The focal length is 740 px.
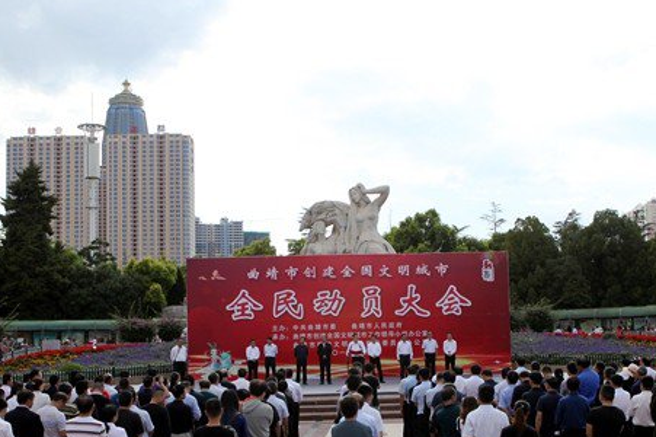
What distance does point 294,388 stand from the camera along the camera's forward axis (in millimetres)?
11181

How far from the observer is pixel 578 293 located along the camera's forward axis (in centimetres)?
4459

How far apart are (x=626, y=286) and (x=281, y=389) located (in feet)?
132

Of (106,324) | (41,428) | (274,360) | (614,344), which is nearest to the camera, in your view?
(41,428)

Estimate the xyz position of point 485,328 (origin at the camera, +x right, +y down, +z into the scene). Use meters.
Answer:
(5.00, 3.50, 23.22)

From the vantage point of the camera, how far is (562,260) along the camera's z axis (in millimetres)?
45737

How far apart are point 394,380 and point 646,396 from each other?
43.4 feet

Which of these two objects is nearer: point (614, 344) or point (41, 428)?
point (41, 428)

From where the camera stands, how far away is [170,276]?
65.7 meters

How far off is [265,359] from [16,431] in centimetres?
1356

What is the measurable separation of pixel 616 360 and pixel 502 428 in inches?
639

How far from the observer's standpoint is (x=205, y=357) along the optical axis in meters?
23.1

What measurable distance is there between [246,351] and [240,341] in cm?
158

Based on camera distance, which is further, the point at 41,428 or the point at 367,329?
the point at 367,329

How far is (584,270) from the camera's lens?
46.1m

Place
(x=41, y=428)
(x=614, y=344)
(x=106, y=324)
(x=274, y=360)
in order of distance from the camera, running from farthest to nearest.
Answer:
(x=106, y=324)
(x=614, y=344)
(x=274, y=360)
(x=41, y=428)

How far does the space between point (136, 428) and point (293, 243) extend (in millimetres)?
52853

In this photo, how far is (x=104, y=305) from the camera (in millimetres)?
48220

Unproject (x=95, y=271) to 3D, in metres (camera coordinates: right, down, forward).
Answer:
(-15.43, 3.60, 49.82)

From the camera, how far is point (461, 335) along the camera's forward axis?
23233mm

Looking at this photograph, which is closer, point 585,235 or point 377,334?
point 377,334

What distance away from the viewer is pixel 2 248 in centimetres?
4457

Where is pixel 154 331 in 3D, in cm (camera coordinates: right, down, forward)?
(-738, 485, 3171)
